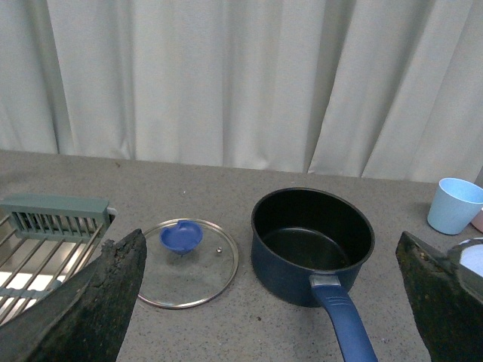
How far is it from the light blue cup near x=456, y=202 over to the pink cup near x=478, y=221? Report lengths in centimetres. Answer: 8.6 cm
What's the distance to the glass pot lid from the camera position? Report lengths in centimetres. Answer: 43.3 cm
